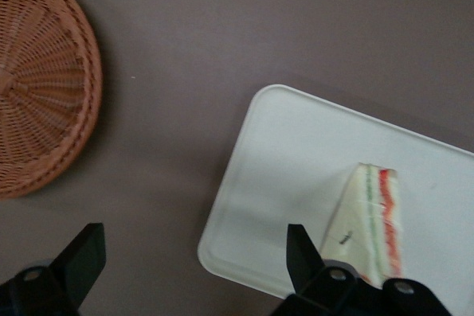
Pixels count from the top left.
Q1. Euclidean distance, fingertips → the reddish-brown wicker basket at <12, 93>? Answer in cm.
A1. 36.1 cm

